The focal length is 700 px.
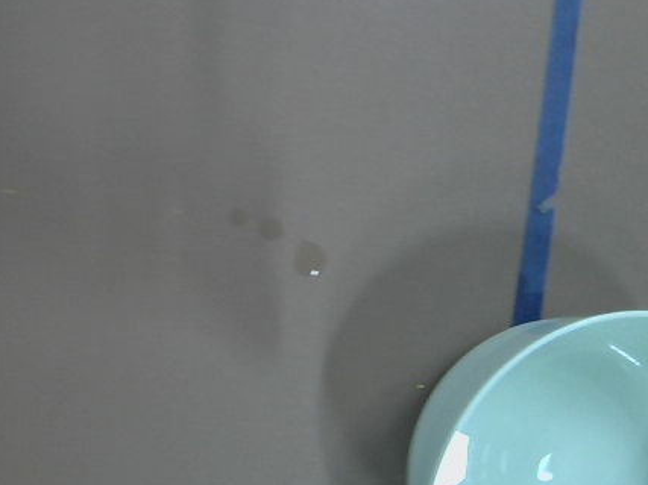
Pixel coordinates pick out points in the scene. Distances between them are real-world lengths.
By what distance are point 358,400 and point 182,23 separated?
0.413ft

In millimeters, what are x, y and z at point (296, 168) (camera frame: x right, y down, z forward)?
(-8, -22, 209)

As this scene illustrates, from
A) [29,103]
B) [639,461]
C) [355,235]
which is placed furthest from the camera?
[639,461]

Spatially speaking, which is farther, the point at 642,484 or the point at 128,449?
the point at 642,484

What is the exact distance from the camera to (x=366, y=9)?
0.688 feet

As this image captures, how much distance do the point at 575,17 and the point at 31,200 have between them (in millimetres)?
174

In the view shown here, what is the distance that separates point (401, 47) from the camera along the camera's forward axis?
0.699 ft

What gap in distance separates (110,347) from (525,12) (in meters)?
0.162

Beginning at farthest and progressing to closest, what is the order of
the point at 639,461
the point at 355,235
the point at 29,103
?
the point at 639,461 → the point at 355,235 → the point at 29,103

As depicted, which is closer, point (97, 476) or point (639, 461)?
point (97, 476)

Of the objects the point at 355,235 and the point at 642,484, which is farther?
the point at 642,484

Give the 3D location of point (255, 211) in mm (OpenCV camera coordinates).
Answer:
(-20, -9, 209)

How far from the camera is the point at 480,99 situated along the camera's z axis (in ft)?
0.724

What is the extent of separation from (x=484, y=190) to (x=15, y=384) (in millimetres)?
154

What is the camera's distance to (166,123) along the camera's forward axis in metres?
0.200

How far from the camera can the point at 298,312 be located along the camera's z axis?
216 millimetres

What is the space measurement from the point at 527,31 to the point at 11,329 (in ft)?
0.589

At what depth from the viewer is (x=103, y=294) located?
204 millimetres

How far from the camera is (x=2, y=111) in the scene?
0.633 ft

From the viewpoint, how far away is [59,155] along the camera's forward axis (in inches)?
7.76

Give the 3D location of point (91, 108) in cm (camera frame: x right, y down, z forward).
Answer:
(-6.6, -3.9, 19.6)

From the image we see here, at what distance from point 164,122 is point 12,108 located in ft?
0.142

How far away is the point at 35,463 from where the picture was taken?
205 mm
